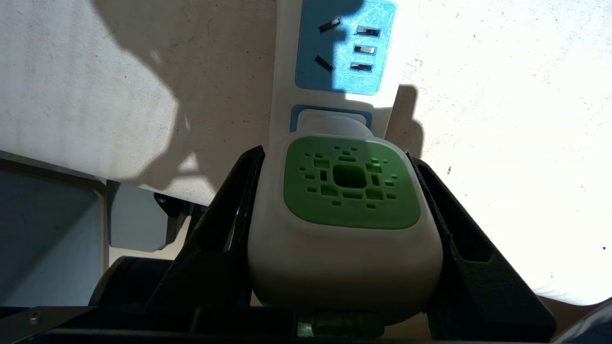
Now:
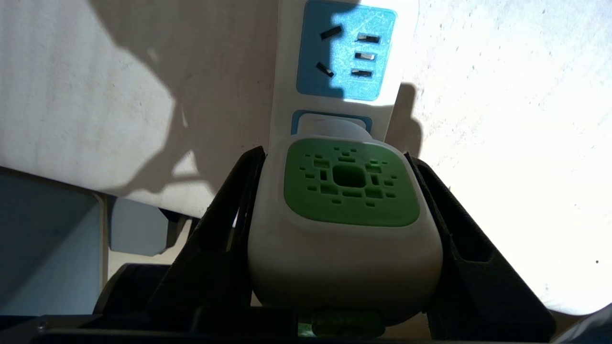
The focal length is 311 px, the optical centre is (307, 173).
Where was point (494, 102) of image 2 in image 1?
[496, 75]
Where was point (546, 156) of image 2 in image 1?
[551, 134]
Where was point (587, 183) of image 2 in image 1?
[594, 163]
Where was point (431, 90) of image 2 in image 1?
[430, 61]
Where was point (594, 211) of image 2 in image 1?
[601, 194]
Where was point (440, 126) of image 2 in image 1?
[439, 101]
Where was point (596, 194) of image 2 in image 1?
[604, 175]
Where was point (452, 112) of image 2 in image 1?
[452, 86]
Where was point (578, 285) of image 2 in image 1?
[584, 274]
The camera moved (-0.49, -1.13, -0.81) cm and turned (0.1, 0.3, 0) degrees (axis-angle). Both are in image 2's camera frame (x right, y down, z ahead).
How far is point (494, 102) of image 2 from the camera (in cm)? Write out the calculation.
Same point in image 1: (496, 75)
Lens distortion: small
Corrected for the turn = (496, 75) rotated by (-0.1, -0.3, 0) degrees = (494, 76)
Parallax in y = 76 - 102 = -26 px
Pixels from centre = 76 - 173 = -97 px
Depth = (focal length * move down - pixels from centre * move ahead) / parallax = (311 * (-1.13) - (-97) * (-0.81)) / (-26) = (-351.43 - 78.57) / (-26) = -430 / (-26) = 16.5 cm
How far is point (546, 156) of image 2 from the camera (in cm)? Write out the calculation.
Same point in image 1: (551, 134)
Lens distortion: small
Corrected for the turn = (551, 134) rotated by (-0.1, -0.3, 0) degrees = (548, 135)
Parallax in y = 135 - 156 = -21 px
Pixels from centre = 135 - 173 = -38 px
Depth = (focal length * move down - pixels from centre * move ahead) / parallax = (311 * (-1.13) - (-38) * (-0.81)) / (-21) = (-351.43 - 30.78) / (-21) = -382.21 / (-21) = 18.2 cm
